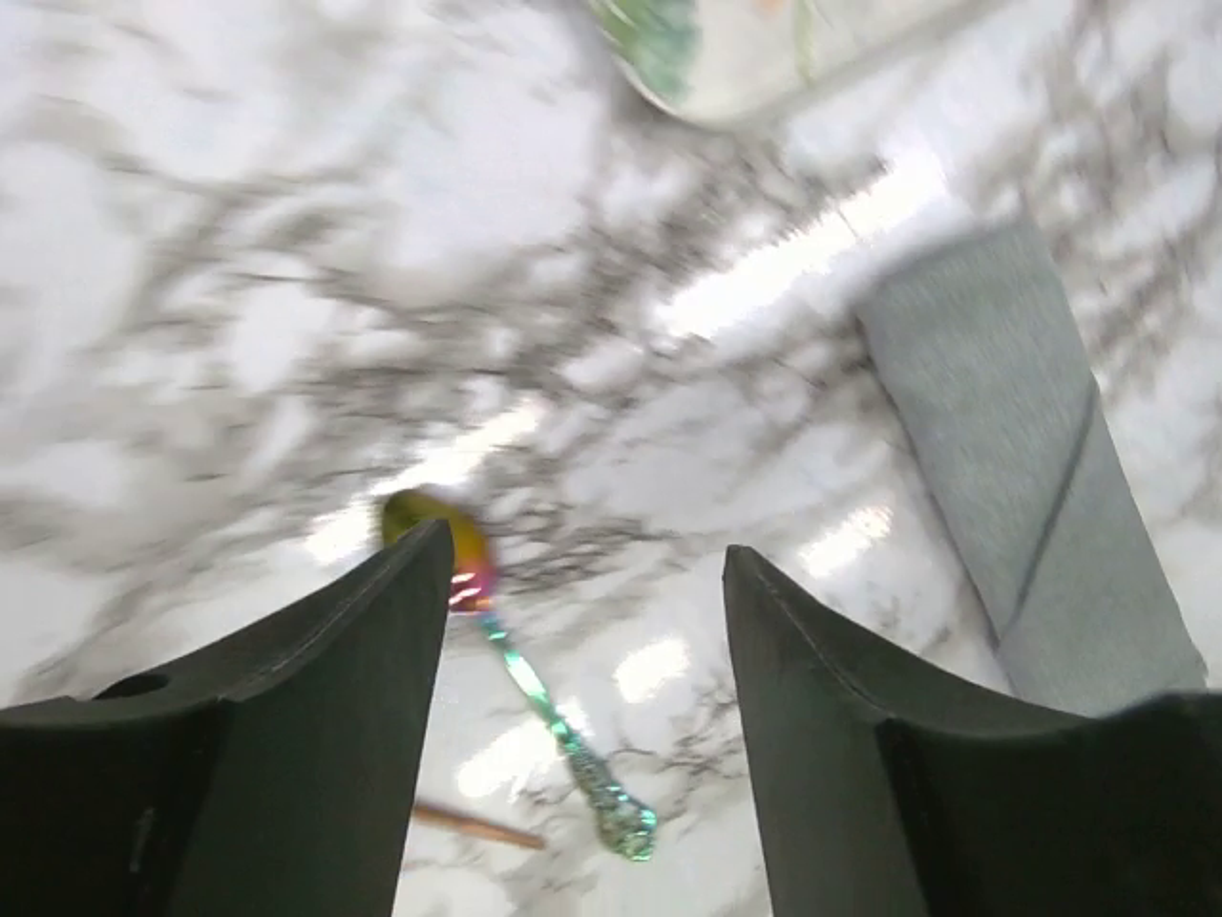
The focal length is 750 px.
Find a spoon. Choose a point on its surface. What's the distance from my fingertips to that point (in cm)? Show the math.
Where the fingertips would meet: at (584, 562), depth ≈ 14.9 cm
Spoon: at (625, 822), depth ≈ 34.8 cm
Ahead = object depth − fingertip depth = 34.8 − 14.9 = 19.9 cm
Right of the fingertips ≈ 1.1 cm
Down from the fingertips ≈ 14.7 cm
Total distance = √(ahead² + right² + down²) = √(19.9² + 1.1² + 14.7²) = 24.8 cm
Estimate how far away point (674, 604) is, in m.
0.35
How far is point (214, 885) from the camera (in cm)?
7.0
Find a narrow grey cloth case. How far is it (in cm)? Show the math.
Pixel: (978, 352)
Edge pixels: (943, 516), (1113, 452)
Apparent size = √((1113 − 943)² + (516 − 452)²) = 182 px
Real size ≈ 7.9 cm
Distance = focal length × real size / apparent size = 750 × 7.9 / 182 = 32.6 cm
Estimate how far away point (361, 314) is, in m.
0.33
